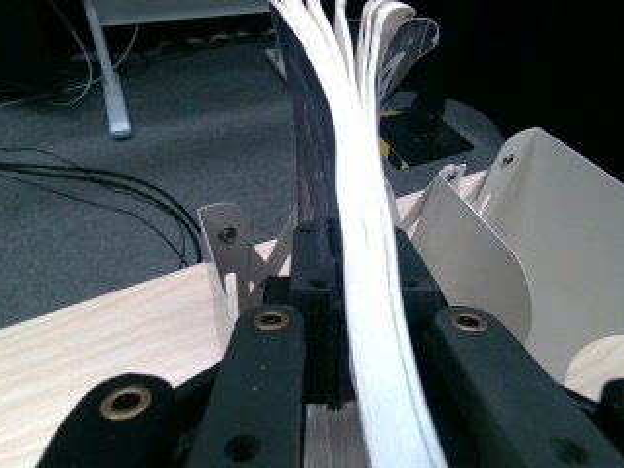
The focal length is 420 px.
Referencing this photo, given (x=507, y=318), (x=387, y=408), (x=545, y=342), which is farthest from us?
(x=545, y=342)

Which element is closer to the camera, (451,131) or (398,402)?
(398,402)

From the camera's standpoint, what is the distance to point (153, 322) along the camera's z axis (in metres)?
0.34

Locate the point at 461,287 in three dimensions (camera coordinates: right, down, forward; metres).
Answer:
(0.094, 0.034, 0.268)

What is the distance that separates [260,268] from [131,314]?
0.526 feet

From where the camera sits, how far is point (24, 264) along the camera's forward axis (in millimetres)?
1146

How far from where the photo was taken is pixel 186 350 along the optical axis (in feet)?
1.08

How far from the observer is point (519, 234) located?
12.17 inches

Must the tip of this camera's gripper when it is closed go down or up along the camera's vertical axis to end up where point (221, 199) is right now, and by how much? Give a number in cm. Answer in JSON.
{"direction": "up", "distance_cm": 11.8}

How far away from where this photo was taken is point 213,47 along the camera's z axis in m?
2.14

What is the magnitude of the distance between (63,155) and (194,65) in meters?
0.80

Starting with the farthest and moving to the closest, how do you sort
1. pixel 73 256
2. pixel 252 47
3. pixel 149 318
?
pixel 252 47 > pixel 73 256 > pixel 149 318

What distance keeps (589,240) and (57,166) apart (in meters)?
1.58

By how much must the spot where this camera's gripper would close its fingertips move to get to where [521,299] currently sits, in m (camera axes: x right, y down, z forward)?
(0.102, 0.027, 0.110)

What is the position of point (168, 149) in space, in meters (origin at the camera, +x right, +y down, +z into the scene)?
(-0.521, -0.309, 1.535)

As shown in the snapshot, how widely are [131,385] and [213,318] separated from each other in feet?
0.98

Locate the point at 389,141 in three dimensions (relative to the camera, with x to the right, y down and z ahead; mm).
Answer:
(286, -345, 1578)

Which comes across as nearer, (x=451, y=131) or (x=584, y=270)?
(x=584, y=270)

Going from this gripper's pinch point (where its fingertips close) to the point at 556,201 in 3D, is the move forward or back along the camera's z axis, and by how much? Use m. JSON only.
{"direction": "forward", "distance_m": 0.161}

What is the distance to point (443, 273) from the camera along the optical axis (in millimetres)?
279

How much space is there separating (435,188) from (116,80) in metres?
1.82

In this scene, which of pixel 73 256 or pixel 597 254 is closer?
pixel 597 254

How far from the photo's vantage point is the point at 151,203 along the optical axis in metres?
1.34

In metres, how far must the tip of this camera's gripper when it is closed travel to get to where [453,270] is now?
0.18

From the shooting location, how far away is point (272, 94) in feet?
6.11

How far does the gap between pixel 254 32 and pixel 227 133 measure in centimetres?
98.5

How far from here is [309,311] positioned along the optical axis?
8.1 cm
